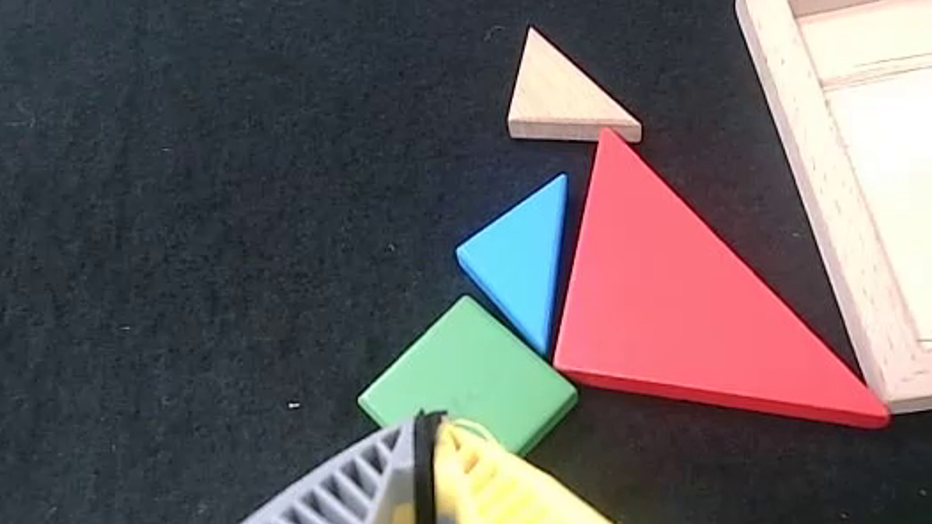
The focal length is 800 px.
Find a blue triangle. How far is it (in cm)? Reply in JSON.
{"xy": [523, 255], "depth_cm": 17.9}
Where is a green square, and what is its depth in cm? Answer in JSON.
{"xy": [470, 379], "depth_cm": 17.0}
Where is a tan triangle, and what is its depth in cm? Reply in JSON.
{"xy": [564, 96], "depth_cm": 20.1}
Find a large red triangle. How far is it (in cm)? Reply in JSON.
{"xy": [677, 312], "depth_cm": 16.8}
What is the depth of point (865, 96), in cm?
18.5
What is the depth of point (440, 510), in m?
0.12
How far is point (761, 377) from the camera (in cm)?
15.9
